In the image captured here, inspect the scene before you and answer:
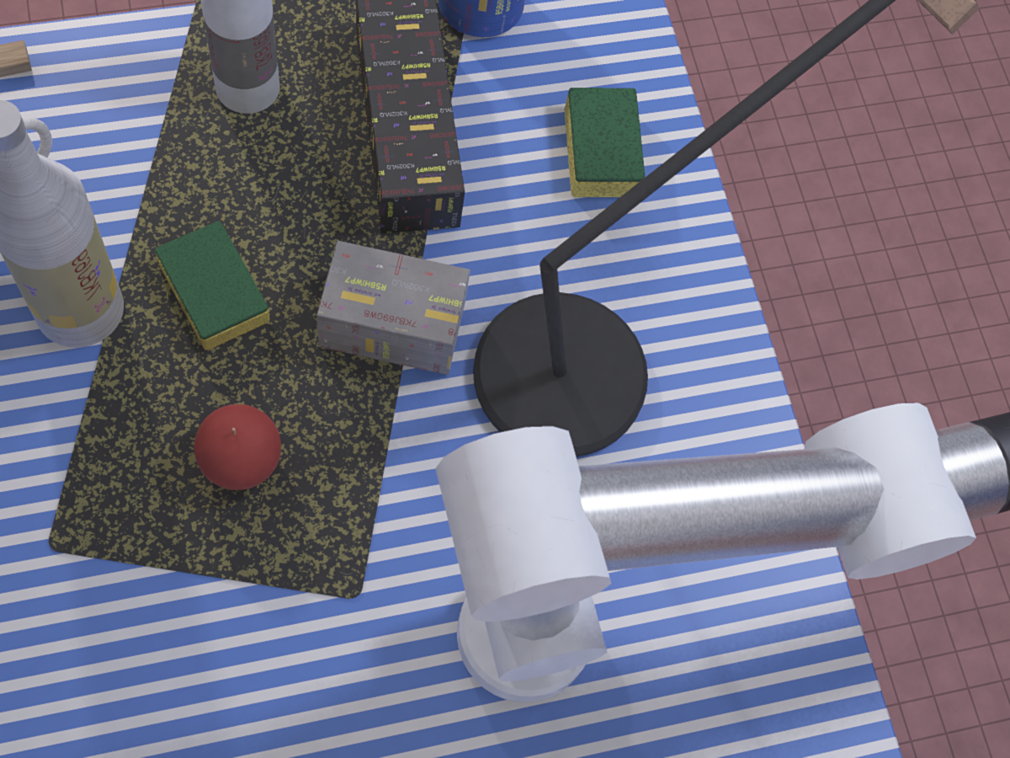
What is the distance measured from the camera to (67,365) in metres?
1.211

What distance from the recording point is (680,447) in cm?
123.6

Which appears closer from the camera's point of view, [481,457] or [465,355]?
[481,457]

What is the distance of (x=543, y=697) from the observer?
3.699 ft

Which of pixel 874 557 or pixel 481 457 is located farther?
pixel 874 557

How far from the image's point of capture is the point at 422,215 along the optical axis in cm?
126.3

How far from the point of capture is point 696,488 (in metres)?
0.840

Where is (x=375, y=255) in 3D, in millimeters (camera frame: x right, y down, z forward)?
(-110, -105, 1201)

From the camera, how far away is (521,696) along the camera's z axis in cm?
111.0

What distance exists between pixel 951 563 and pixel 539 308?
104.2 centimetres

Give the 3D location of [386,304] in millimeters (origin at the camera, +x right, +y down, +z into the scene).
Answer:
(-99, -63, 1185)

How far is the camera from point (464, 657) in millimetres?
1128

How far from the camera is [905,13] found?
239.7cm

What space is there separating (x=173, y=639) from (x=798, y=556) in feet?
1.728

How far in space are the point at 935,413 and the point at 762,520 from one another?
4.459 ft

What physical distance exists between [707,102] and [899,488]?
1.505m

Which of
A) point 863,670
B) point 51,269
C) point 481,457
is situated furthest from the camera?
point 863,670
